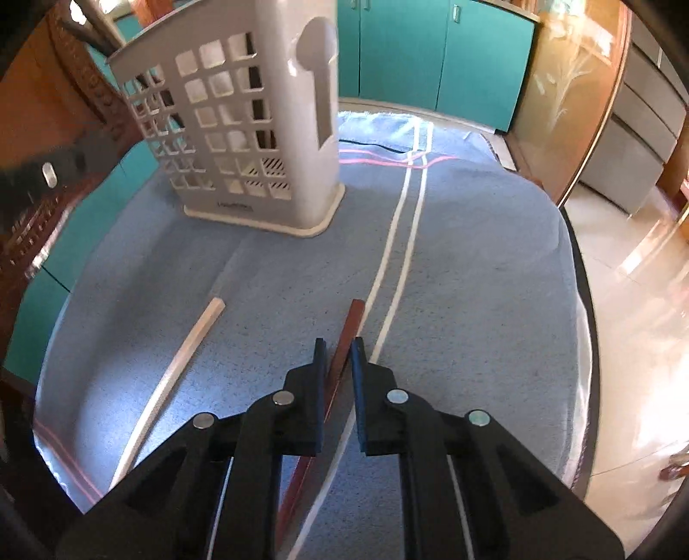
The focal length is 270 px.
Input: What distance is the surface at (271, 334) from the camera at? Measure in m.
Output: The camera is 0.132 m from the surface at (271, 334).
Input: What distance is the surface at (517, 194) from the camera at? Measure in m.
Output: The camera is 0.156 m from the surface at (517, 194).
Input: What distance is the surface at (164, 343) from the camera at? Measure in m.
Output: The camera is 0.128 m from the surface at (164, 343).
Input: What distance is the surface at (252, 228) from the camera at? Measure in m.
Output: The camera is 0.173 m from the surface at (252, 228).
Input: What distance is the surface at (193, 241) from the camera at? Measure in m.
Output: The camera is 0.170 m from the surface at (193, 241).
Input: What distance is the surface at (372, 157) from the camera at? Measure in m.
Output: The camera is 0.206 m from the surface at (372, 157).
